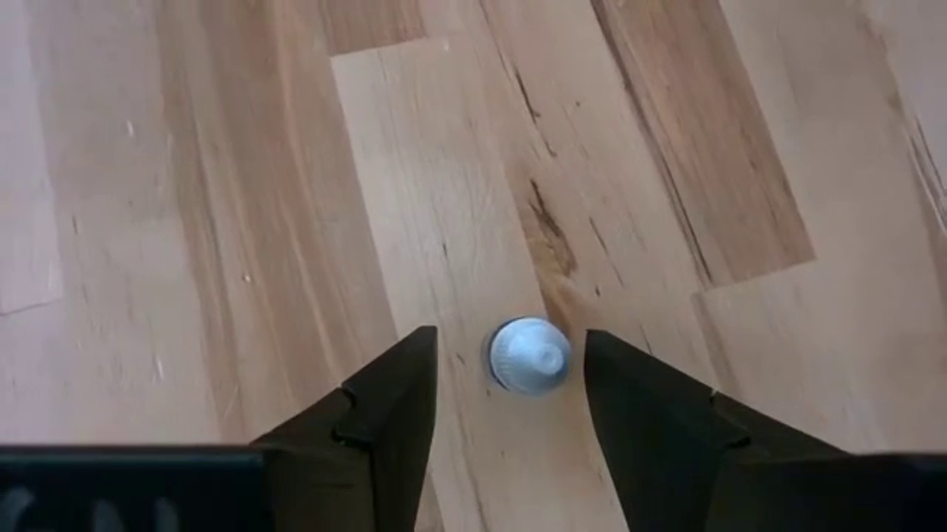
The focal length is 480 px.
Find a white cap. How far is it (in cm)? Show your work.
Position in the image: (527, 352)
Edges: (529, 318), (529, 393)
Size in the image = 393 - 318 = 75 px
Physical size: about 1.6 cm
Depth = focal length * physical size / size in the image = 480 * 1.6 / 75 = 10.2 cm
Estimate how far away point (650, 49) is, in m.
0.158
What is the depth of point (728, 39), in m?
0.160
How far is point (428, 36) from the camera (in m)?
0.154
